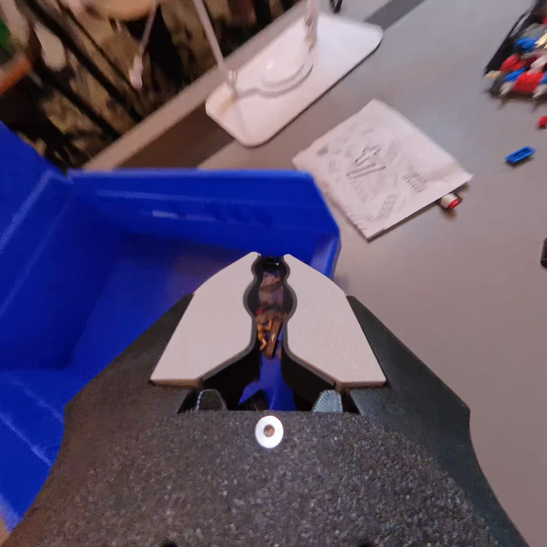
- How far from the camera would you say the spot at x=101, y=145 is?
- 200.0 centimeters
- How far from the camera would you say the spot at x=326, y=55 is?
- 31.2 centimeters
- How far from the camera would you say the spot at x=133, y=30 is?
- 156.7 centimeters
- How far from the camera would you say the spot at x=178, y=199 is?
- 19.6 centimeters
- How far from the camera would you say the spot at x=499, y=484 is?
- 13.4 centimeters
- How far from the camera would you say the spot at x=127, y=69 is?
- 240.0 centimeters
